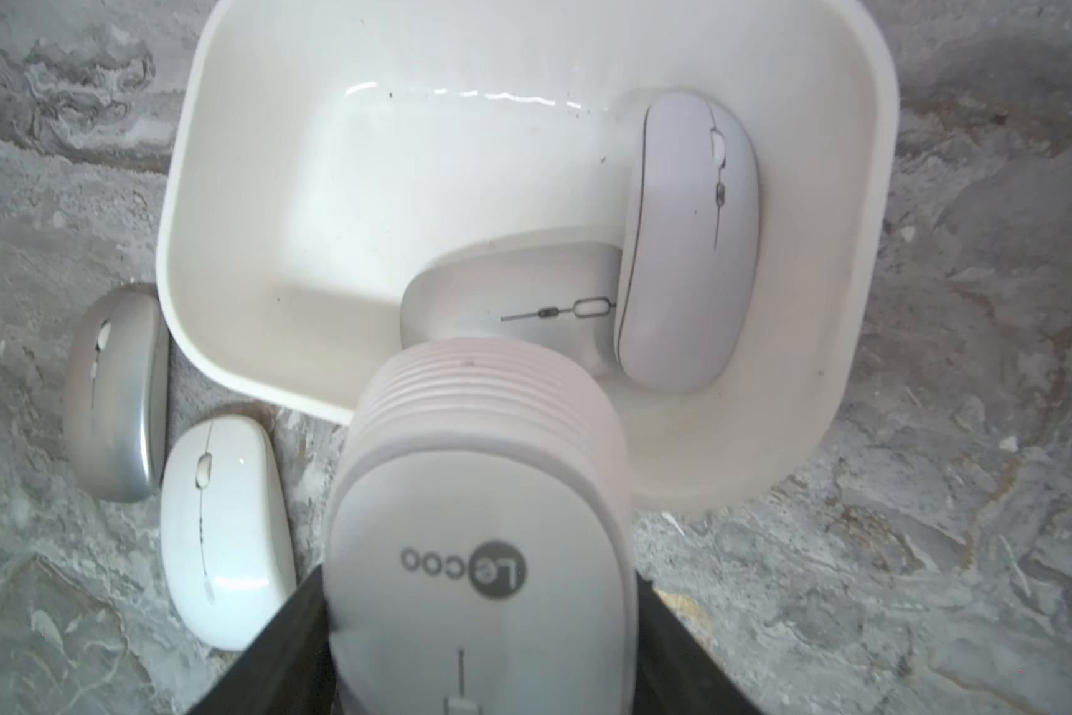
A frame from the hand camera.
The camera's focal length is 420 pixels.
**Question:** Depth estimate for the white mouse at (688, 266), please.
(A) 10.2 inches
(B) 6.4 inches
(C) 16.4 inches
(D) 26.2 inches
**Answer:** B

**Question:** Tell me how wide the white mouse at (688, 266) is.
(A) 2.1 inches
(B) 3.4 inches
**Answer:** A

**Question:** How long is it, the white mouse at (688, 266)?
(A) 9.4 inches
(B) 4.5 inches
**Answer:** B

